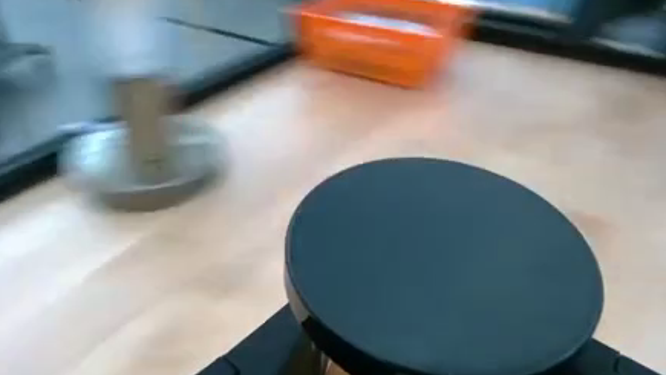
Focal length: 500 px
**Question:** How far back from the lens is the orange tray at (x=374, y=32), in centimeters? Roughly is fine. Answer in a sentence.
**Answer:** The orange tray at (x=374, y=32) sits about 47 cm away.

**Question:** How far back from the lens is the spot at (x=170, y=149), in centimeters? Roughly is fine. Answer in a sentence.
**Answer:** The spot at (x=170, y=149) sits about 35 cm away.

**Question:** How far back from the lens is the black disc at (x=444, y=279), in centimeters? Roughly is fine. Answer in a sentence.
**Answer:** The black disc at (x=444, y=279) sits about 6 cm away.

